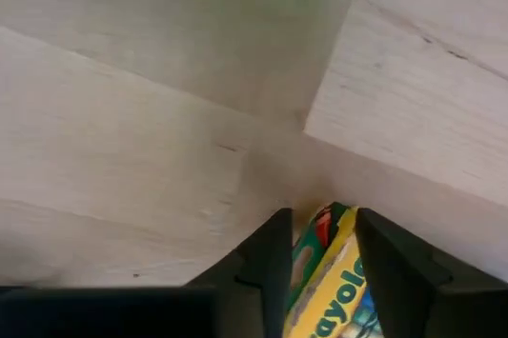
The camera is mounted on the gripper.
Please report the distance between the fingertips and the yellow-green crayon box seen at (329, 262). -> 0.5 in.
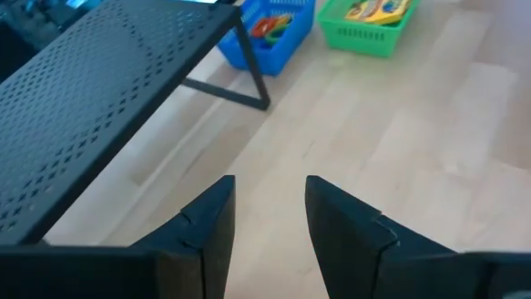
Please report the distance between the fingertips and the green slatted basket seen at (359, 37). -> 14.0 in.
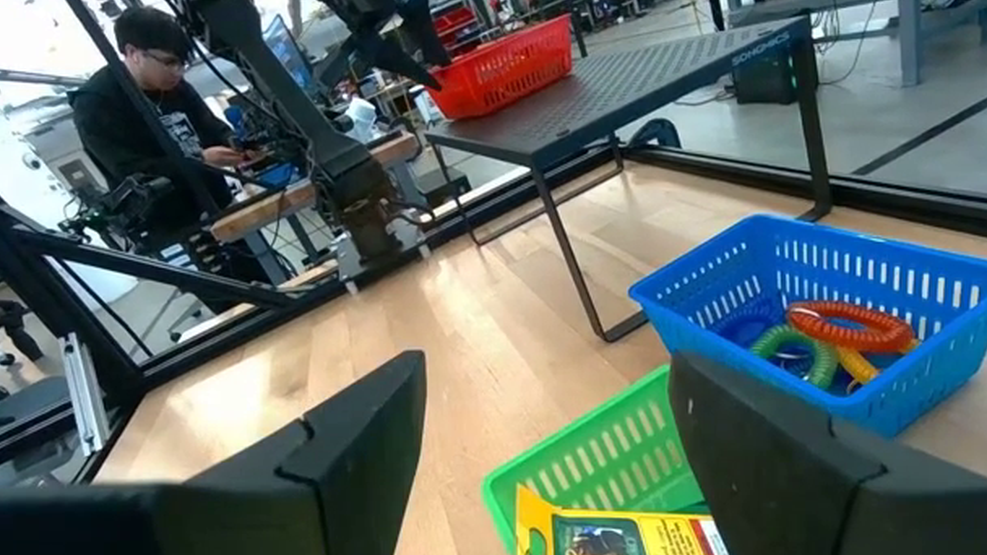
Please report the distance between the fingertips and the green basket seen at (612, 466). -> 6.6 in.
